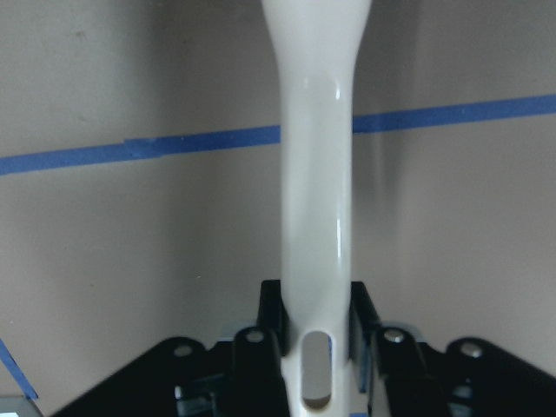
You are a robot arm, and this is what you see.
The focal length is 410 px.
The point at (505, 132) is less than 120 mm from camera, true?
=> no
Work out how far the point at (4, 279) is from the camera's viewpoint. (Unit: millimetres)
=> 259
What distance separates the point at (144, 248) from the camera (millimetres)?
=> 247
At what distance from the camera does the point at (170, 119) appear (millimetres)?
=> 207
